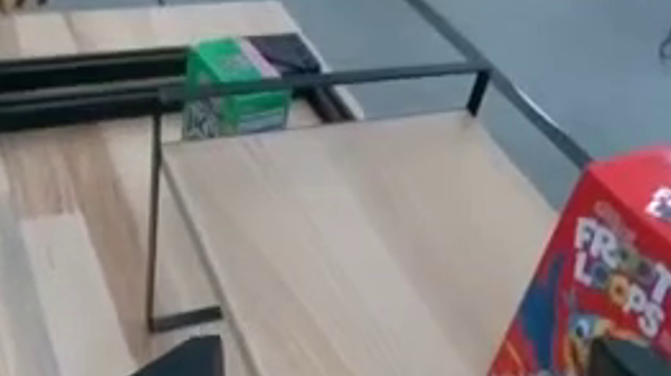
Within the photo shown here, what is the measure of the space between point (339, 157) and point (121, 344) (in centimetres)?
18.8

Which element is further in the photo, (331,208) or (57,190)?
(57,190)

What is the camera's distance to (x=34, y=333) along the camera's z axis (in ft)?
1.675

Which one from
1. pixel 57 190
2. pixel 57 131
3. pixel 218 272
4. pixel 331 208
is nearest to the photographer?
pixel 218 272

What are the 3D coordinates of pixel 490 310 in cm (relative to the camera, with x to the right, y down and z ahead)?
(7.3, 5.8, 38.9)

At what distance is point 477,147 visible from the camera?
0.496m

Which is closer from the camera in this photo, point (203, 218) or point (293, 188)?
point (203, 218)

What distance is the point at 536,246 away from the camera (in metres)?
0.433

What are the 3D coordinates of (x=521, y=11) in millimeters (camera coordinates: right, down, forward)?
(653, -617, 2955)

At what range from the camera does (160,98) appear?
709 millimetres

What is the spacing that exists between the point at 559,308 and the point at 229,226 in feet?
0.552

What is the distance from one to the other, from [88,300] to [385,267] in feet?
0.775

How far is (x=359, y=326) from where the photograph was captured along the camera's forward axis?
1.207 feet

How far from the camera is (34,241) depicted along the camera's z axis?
57.0cm

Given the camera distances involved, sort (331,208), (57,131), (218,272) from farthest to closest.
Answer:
(57,131) → (331,208) → (218,272)

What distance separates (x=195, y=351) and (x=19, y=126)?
61.0 cm

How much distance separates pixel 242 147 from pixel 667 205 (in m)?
0.243

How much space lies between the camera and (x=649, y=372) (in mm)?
92

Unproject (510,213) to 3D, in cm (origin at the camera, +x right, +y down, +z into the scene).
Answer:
(9.5, 1.4, 45.1)

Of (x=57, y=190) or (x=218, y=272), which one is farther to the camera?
(x=57, y=190)

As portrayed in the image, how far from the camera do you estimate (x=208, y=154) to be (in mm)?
442

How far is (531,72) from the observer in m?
2.639

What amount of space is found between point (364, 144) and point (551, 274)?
0.187m
